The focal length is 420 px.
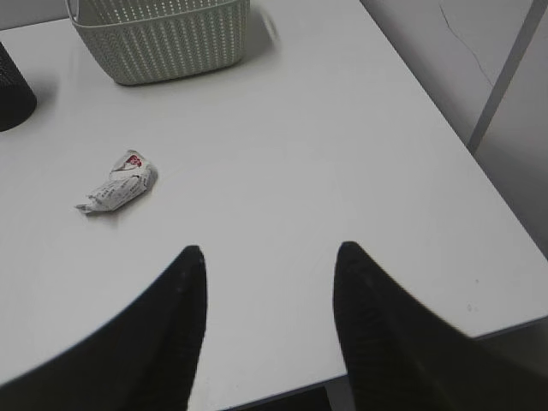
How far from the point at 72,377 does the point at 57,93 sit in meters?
0.516

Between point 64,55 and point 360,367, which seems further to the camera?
point 64,55

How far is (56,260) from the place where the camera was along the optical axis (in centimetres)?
37.2

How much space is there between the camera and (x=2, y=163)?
0.443 m

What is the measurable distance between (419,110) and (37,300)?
1.336 ft

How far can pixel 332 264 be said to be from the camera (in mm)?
354

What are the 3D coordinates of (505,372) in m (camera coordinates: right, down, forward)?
(0.034, 0.028, 0.063)

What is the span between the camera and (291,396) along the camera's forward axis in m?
0.300

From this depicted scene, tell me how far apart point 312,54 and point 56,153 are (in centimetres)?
31.3

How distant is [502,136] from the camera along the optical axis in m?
0.410

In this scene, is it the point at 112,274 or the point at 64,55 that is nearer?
the point at 112,274

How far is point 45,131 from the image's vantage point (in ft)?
1.532

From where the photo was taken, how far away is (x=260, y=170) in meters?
0.417

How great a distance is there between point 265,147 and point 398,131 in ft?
0.458

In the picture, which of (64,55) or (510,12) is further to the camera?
(64,55)

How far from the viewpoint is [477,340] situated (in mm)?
319

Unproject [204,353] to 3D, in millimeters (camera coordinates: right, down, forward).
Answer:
(-54, 123, 318)

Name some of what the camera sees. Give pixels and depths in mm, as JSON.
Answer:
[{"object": "waste paper", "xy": [116, 184], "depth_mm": 382}, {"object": "basket", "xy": [163, 38], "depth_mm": 450}]
